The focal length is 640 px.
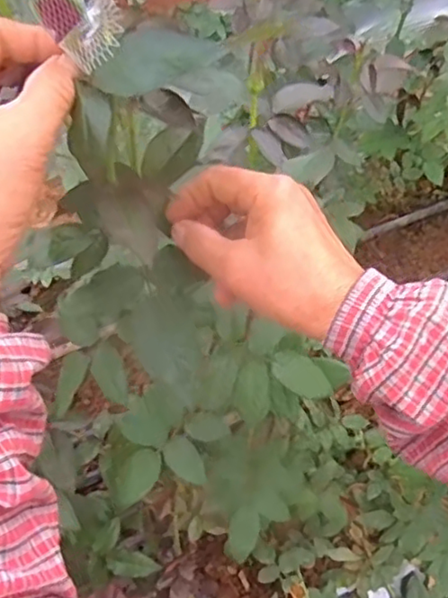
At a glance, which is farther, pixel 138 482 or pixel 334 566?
pixel 334 566

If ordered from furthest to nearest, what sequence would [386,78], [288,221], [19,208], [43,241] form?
[386,78], [43,241], [288,221], [19,208]

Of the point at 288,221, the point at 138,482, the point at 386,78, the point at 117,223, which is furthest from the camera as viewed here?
the point at 386,78

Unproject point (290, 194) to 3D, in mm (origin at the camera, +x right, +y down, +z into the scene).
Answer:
(38, -60, 376)

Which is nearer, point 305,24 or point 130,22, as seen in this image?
point 130,22

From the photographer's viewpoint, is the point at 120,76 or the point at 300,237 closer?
the point at 120,76

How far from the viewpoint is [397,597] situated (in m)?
1.012

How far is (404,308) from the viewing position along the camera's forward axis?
0.353 metres

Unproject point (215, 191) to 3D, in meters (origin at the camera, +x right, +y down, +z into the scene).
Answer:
(-0.005, -0.067, 0.403)

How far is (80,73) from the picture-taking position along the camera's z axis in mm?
319

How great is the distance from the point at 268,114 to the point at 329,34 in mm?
329

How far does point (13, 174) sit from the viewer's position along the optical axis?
0.286 m

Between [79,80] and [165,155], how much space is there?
0.111 m

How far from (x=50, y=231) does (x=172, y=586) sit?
533 mm

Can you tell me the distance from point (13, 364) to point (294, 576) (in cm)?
80.8

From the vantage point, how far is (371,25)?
1.032 metres

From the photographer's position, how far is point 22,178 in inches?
11.39

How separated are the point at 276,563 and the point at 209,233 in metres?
0.725

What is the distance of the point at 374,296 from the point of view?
36.1 cm

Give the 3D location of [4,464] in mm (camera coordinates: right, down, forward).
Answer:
(-93, 70, 266)

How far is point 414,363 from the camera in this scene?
343mm

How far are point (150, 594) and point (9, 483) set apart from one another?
0.589 m

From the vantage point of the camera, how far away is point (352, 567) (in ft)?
3.235
